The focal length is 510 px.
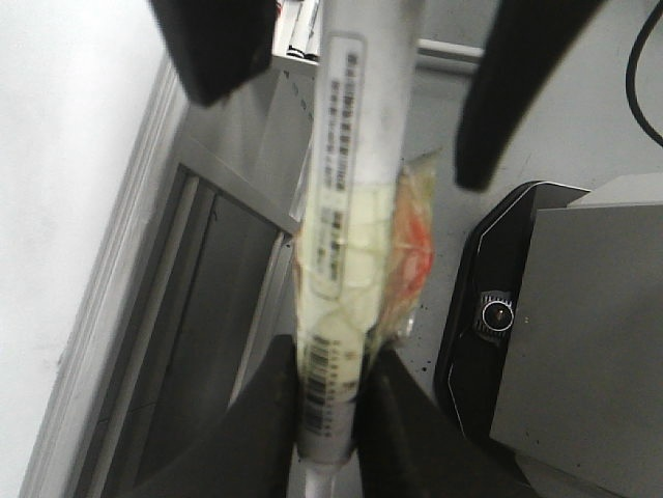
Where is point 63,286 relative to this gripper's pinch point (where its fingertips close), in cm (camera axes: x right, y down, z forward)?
(-12.1, -0.7, 11.7)

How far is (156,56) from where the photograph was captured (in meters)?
0.254

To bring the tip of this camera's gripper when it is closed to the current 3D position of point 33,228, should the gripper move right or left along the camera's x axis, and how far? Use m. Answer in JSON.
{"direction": "left", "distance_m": 0.128}

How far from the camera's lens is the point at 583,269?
655 millimetres

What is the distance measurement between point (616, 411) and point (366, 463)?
1.783 feet

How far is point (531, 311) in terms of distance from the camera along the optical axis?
0.769 metres

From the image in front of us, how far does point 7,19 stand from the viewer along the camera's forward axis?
0.206 m

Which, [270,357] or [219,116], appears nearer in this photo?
[270,357]

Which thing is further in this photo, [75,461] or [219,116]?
[219,116]

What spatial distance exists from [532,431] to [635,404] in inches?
8.09

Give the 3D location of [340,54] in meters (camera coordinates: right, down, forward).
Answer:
(0.001, -0.024, 0.072)

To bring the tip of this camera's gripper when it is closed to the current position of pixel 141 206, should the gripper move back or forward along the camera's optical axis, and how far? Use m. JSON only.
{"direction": "forward", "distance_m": 0.134}

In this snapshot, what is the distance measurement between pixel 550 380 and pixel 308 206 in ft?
2.251

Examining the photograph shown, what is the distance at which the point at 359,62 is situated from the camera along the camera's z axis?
0.235ft

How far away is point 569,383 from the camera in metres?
0.630

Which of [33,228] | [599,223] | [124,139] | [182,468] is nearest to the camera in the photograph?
[182,468]

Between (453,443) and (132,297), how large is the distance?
217 millimetres

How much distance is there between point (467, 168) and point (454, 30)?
1.139 meters

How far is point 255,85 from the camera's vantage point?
455 mm

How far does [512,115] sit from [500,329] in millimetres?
830

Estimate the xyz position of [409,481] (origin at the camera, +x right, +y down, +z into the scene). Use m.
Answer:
(0.010, 0.032, 0.064)

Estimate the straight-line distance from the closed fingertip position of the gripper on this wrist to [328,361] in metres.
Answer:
0.024

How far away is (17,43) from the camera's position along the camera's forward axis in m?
0.209

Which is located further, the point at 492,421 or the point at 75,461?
the point at 492,421

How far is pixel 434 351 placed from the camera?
1017 millimetres

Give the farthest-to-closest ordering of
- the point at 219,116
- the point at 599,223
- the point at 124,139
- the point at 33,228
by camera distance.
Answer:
the point at 599,223 > the point at 219,116 > the point at 124,139 > the point at 33,228

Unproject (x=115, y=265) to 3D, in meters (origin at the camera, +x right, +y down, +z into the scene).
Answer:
(-0.104, 0.018, 0.245)
